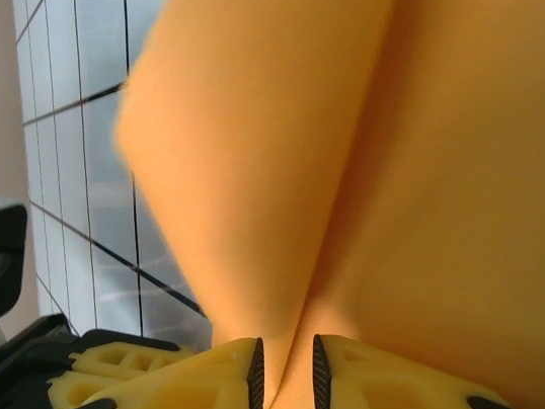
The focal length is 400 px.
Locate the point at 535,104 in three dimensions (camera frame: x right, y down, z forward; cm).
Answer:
(4.3, -1.6, 6.4)

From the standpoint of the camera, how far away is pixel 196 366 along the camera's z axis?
0.075m

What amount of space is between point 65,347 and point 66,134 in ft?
0.767

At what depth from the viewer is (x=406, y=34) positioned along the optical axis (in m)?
0.081

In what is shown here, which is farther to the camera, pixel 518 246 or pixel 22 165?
pixel 22 165

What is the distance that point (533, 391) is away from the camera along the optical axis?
0.221 feet

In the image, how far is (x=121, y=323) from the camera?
25.7 cm

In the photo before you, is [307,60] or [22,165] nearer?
[307,60]

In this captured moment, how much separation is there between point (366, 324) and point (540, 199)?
0.160 feet

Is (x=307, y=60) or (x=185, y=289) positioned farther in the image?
(x=185, y=289)

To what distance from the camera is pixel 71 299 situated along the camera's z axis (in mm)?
376

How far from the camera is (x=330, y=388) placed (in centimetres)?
6.5

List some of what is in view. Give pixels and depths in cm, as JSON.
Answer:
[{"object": "paper", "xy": [362, 145], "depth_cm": 9.3}]

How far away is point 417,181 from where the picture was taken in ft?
0.268

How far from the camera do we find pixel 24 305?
617mm

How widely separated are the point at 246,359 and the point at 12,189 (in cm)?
66.2

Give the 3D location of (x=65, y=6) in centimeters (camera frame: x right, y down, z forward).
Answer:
(-15.4, -14.7, 30.0)

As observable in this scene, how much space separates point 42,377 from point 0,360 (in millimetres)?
27
